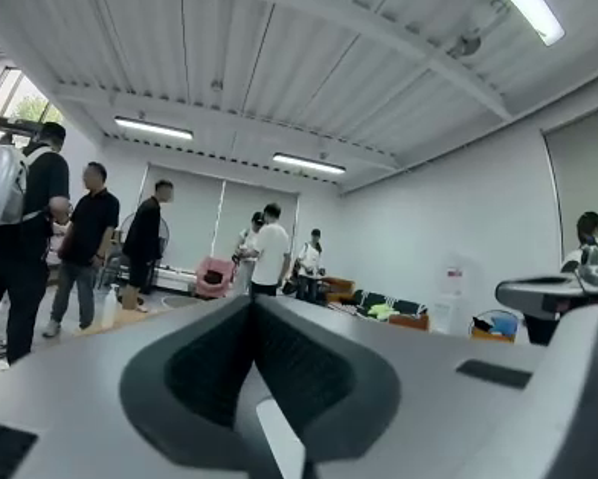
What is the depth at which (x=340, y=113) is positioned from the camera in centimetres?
251.1

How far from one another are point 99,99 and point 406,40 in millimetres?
3473

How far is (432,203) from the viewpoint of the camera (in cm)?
320.9

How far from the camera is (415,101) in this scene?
216.4 centimetres

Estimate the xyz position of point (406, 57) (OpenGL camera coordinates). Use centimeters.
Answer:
(102.1, 148.8, -157.7)

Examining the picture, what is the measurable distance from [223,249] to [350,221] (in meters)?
2.632

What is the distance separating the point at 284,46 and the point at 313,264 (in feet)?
9.875

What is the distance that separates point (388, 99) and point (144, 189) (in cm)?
428.0

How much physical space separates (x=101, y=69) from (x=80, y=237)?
2.020 meters

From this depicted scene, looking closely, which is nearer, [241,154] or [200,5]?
[200,5]

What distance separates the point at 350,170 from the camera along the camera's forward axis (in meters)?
4.311

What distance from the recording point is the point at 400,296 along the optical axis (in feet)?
11.708

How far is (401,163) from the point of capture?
345.5 cm

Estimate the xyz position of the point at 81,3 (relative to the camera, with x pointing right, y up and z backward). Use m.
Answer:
(-1.725, 1.889, -0.706)

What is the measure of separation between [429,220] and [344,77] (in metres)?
2.331

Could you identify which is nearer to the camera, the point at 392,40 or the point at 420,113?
the point at 392,40

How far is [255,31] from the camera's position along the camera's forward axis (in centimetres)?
135.6

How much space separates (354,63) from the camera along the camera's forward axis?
171.2 centimetres

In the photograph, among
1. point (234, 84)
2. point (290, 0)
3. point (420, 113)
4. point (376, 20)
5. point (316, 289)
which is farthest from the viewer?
point (316, 289)

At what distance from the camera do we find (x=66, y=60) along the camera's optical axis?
1250mm

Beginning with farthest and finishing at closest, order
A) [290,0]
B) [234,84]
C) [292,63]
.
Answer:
[234,84] → [292,63] → [290,0]

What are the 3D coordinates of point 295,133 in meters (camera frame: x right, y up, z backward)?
(-0.013, 1.411, -2.893)

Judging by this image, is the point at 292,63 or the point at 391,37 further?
the point at 292,63
